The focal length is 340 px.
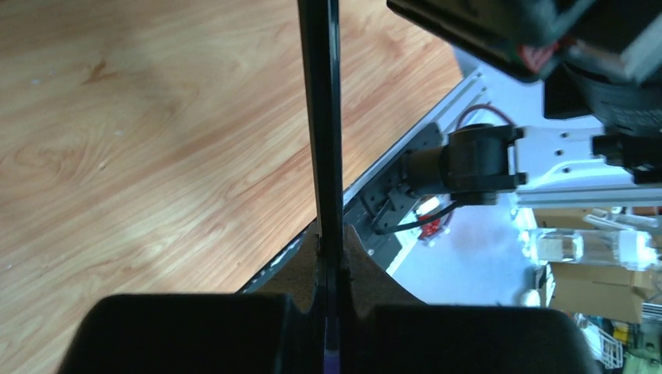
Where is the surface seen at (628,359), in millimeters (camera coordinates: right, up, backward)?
(2697, -1569, -3090)

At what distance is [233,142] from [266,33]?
0.12m

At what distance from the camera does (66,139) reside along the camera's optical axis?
0.23 m

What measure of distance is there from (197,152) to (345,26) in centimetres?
24.5

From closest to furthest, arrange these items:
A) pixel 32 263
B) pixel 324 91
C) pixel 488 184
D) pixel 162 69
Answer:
pixel 324 91, pixel 32 263, pixel 162 69, pixel 488 184

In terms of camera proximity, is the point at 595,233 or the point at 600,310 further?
the point at 600,310

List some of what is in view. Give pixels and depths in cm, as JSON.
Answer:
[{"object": "thin black shaft", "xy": [320, 117], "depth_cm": 7.3}]

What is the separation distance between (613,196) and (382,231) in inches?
19.09

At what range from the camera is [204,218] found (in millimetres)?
287

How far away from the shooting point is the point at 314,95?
7.0 centimetres

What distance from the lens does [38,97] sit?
219 millimetres

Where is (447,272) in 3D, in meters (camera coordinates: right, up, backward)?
(0.172, -0.128, -0.525)

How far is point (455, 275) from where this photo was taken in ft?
1.77

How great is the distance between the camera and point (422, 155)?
0.43m

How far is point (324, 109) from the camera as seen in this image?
71mm

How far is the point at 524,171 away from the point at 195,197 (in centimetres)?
31.4

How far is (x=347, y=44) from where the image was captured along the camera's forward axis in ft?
1.35

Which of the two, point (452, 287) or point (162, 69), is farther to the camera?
point (452, 287)
